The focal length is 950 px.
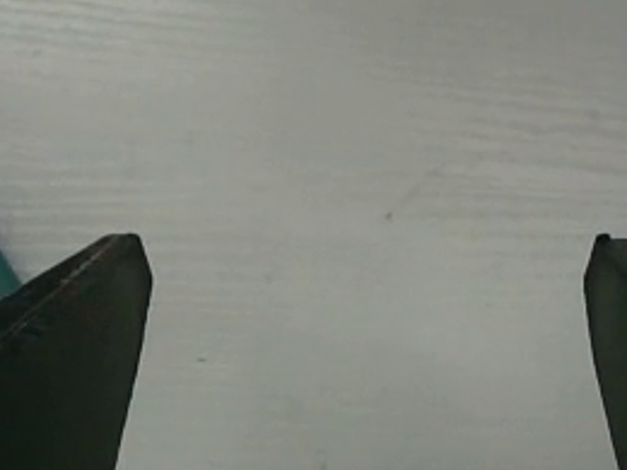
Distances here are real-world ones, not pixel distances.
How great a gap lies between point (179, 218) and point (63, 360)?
0.14 meters

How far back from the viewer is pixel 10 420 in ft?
0.33

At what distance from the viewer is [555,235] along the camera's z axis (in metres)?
0.26

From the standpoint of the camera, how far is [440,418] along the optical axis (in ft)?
0.85

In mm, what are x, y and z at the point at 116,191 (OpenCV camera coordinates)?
(-52, -12, 257)

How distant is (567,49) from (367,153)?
0.06m

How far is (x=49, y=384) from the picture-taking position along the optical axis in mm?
111

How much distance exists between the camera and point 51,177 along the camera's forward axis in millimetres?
256

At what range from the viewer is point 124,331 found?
0.14 m

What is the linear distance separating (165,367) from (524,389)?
96 mm

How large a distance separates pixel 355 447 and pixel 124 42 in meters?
0.12

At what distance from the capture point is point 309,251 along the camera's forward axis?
0.847 ft

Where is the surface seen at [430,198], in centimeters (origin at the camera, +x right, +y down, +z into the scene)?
(3.2, -1.0, 25.8)

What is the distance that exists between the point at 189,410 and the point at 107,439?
0.13 m

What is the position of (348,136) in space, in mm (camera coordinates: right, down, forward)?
(10, -27, 257)

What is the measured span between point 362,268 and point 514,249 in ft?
0.14

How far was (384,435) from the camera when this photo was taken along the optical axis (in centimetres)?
26.1

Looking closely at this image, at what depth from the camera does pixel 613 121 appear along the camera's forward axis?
0.844 ft
